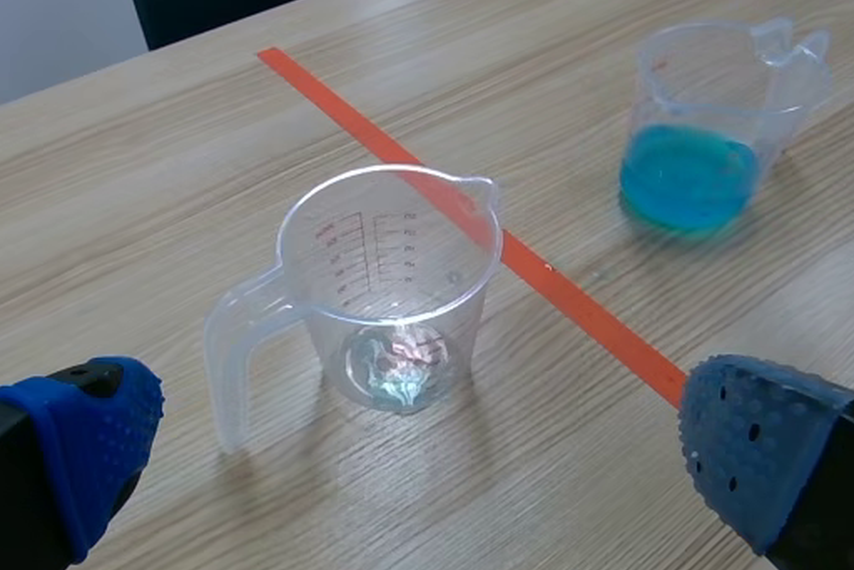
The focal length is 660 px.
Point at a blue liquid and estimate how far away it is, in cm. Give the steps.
Pixel: (689, 178)
Endpoints: (623, 160), (750, 196)
Apparent span = √((750 - 623)² + (196 - 160)²) = 132 px
Actual span ≈ 7.2 cm
Distance from the camera = focal length · actual span / apparent span = 660 · 7.2 / 132 = 36.0 cm
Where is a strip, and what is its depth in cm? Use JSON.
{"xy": [629, 348], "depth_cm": 34.0}
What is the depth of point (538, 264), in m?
0.38
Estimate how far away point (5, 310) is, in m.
0.38
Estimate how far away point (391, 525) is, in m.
0.29
